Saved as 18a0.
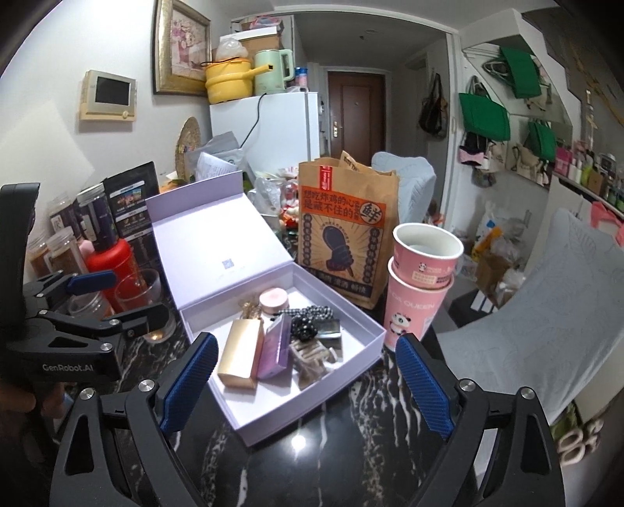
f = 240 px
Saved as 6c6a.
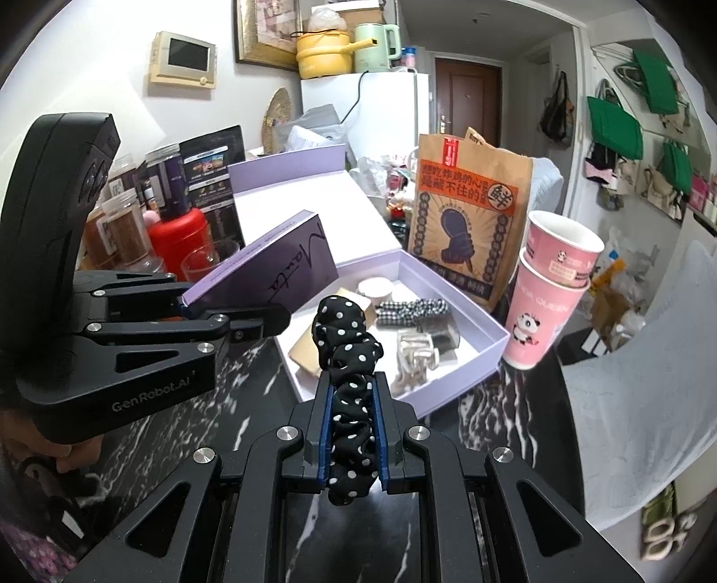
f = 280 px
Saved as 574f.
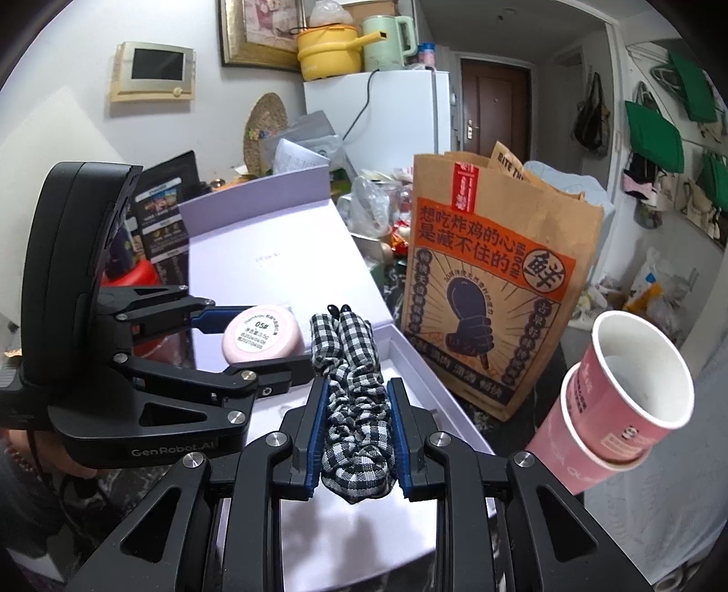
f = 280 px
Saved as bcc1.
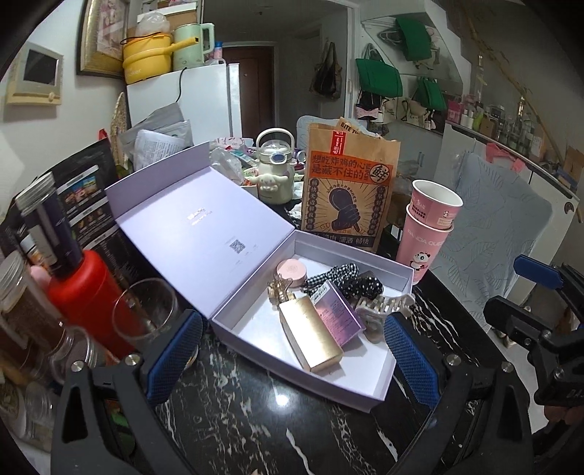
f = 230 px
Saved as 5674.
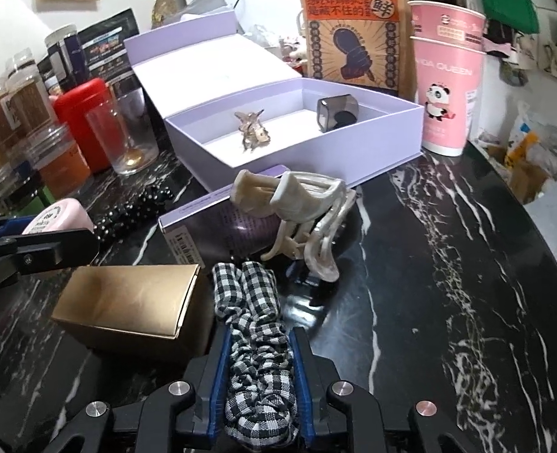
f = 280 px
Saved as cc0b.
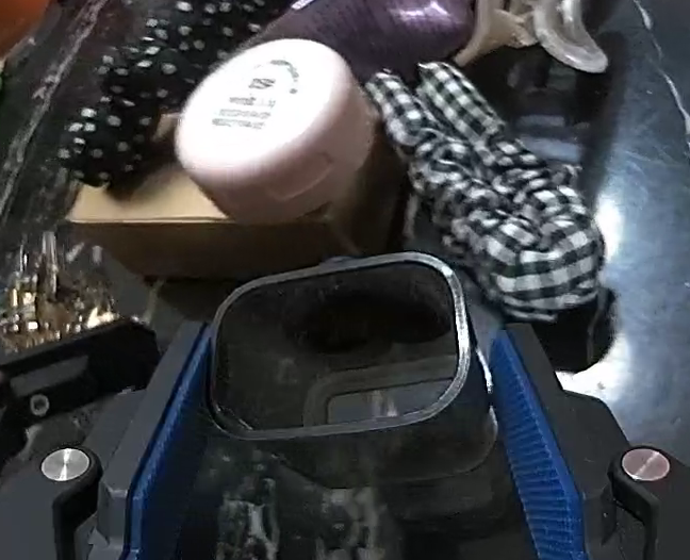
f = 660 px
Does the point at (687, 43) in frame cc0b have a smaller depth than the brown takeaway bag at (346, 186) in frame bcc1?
yes
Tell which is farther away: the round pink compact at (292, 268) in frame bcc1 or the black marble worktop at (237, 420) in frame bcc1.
the round pink compact
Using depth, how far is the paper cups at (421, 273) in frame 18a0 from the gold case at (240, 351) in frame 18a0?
approximately 244 millimeters
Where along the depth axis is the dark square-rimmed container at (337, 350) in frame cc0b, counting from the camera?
approximately 153 millimeters
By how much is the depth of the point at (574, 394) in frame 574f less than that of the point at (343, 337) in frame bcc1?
146 millimeters
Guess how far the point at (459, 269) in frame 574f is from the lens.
approximately 228 millimeters
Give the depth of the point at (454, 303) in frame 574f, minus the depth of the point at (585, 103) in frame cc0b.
54 millimeters
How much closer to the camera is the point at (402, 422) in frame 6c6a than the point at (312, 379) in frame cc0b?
64 millimeters
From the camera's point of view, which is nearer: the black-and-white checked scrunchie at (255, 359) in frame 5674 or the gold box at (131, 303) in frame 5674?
the black-and-white checked scrunchie
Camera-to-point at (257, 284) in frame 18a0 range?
approximately 417 millimeters
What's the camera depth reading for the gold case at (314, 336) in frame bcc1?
approximately 259 millimeters
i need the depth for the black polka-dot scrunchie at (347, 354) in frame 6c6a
approximately 118 millimeters
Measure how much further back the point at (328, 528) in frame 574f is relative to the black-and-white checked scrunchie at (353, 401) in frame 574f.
approximately 79 millimeters
